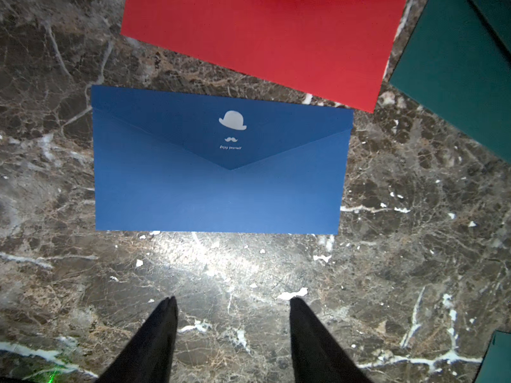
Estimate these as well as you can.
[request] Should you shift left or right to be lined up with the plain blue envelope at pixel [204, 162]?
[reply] left
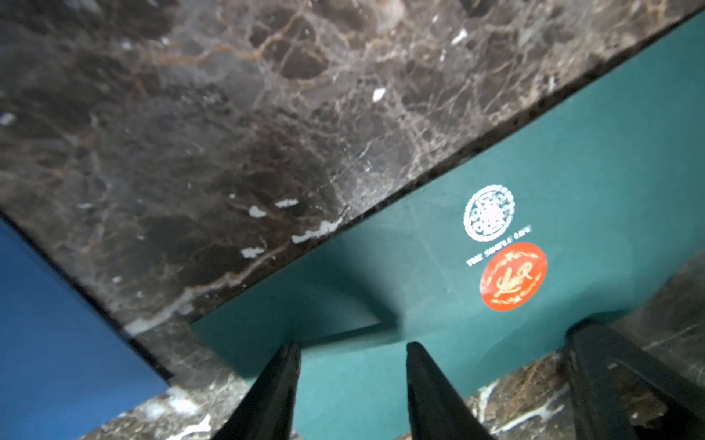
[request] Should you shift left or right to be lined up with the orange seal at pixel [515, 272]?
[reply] right
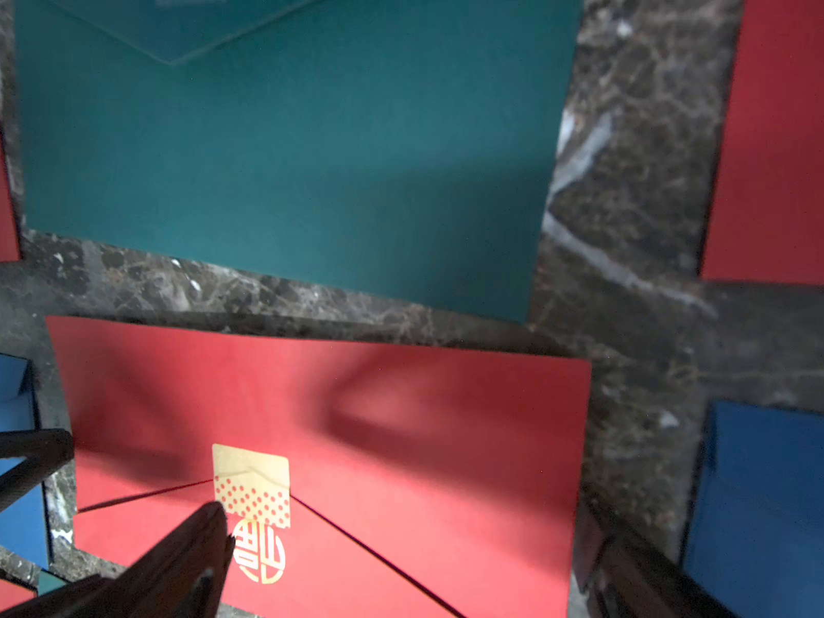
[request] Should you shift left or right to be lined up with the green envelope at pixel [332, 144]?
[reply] left
